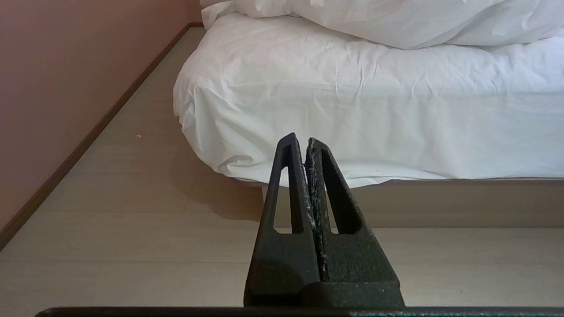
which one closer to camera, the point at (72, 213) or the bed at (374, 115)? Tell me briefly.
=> The bed at (374, 115), by the look of it.
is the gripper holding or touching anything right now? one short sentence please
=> no, the gripper's fingers are closed with nothing held between them.
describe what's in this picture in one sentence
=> a black two-fingered gripper points toward a bed with white bedding, which stands on a pale floor near a pinkish-brown wall.
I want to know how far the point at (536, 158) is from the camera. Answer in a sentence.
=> I'd say 63.8 centimeters.
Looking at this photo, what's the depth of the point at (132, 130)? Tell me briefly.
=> Approximately 139.9 centimeters.
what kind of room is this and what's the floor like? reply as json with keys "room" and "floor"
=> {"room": "bedroom", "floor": "pale, wood-look"}
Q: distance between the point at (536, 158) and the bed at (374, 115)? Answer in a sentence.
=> It's about 39.1 centimeters.
